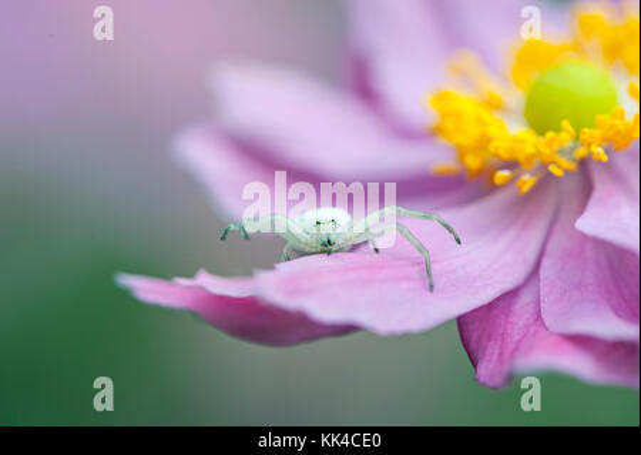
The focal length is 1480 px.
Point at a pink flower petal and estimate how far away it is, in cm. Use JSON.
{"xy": [405, 274], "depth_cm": 11.4}
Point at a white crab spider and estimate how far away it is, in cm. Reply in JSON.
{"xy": [338, 231], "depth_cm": 11.4}
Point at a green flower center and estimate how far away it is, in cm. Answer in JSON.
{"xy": [570, 97], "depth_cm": 13.0}
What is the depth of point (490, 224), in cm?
12.9
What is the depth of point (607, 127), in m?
0.126
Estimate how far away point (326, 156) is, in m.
0.156
